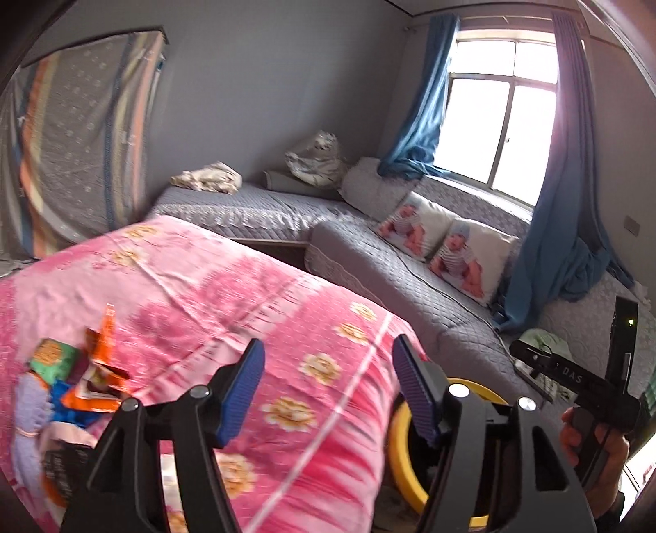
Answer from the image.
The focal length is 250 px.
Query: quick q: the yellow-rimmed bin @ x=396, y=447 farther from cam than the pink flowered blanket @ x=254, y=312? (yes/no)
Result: No
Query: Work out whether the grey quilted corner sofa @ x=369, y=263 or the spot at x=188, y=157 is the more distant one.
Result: spot at x=188, y=157
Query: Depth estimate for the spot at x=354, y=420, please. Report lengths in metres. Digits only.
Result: 0.243
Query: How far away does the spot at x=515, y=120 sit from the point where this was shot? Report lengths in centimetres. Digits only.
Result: 125.1
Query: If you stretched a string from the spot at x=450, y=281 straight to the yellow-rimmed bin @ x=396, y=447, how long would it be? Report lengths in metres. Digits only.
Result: 1.017
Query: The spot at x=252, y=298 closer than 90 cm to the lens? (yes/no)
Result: Yes
